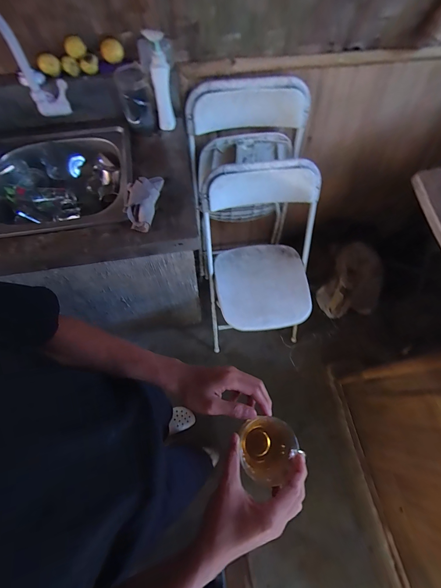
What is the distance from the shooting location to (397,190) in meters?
1.362

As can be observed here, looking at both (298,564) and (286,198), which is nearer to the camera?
(286,198)

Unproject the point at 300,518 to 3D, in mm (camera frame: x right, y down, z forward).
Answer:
(348, 975, 1198)

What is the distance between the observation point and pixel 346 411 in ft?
4.287

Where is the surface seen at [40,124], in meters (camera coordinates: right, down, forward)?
(-0.581, -0.551, 0.859)

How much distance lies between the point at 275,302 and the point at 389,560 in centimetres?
111.6

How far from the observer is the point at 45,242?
0.715 m

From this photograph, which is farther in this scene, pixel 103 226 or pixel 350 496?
pixel 350 496

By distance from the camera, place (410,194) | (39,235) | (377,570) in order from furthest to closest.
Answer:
1. (410,194)
2. (377,570)
3. (39,235)

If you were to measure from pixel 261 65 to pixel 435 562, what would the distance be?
176.0cm

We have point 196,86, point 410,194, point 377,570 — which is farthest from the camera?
point 410,194

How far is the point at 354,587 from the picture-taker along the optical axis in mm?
1114

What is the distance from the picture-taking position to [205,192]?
0.971 m

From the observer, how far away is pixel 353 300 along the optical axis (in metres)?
1.525

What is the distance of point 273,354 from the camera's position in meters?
1.491

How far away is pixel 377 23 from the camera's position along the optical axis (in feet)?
2.820

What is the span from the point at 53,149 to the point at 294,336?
1346mm

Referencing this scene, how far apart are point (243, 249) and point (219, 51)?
0.702 metres

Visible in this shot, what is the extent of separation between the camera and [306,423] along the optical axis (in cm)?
137.8

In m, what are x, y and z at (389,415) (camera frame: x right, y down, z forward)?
(0.625, 0.447, 1.012)

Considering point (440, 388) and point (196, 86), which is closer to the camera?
point (440, 388)

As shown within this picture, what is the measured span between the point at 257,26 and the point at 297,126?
355mm

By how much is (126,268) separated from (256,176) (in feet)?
1.804
